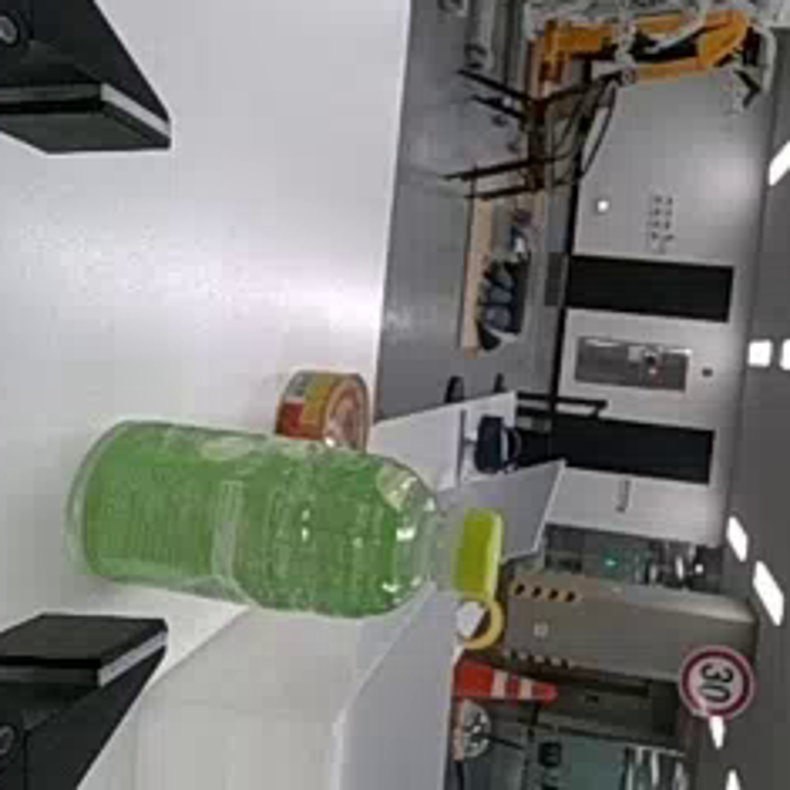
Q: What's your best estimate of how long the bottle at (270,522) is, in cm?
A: roughly 15.3 cm
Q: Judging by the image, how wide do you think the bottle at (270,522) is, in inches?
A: roughly 2.3 in
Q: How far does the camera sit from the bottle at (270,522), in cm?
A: roughly 24.6 cm
